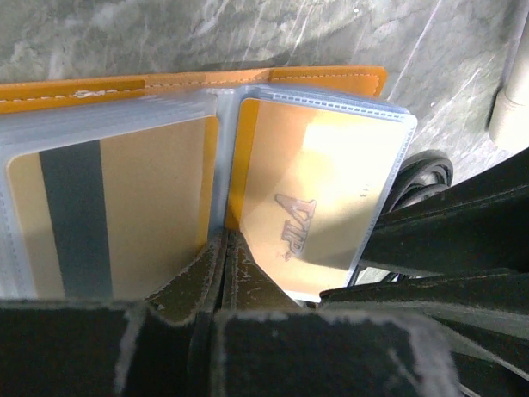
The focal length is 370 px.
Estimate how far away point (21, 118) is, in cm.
8.1
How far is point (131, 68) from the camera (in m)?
0.097
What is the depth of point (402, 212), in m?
0.143
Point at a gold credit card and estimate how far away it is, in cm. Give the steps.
Position in the image: (313, 154)
Endpoints: (230, 191), (376, 214)
Apparent size = √((376 - 230)² + (214 - 191)²) = 148 px
True size ≈ 5.5 cm
Depth = focal length · true size / apparent size = 370 · 5.5 / 148 = 13.8 cm
